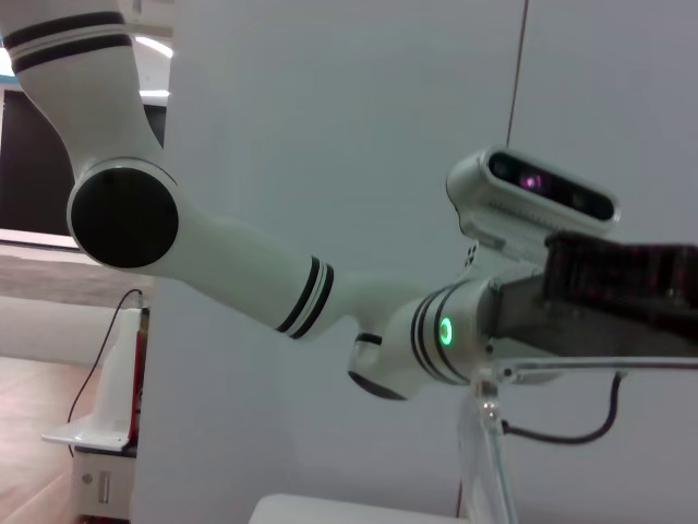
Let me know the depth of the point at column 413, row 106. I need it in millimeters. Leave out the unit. 749
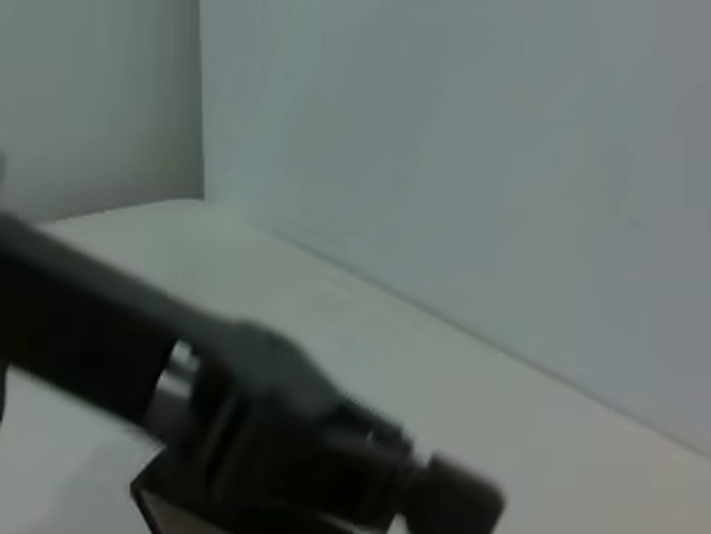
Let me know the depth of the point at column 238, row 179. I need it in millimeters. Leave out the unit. 840
